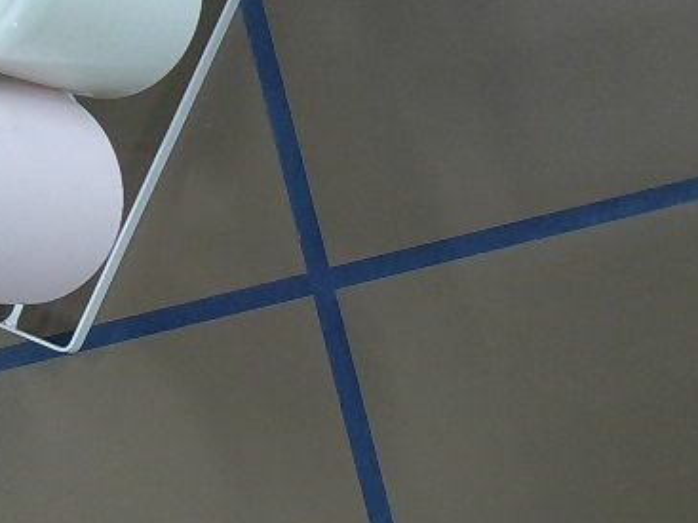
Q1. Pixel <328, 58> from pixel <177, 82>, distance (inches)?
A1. 2.7 inches

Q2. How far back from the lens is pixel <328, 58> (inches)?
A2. 15.8 inches

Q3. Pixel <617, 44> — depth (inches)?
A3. 16.1 inches

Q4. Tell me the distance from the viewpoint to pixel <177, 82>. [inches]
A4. 15.6 inches

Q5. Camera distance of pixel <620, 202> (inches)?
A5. 15.7 inches

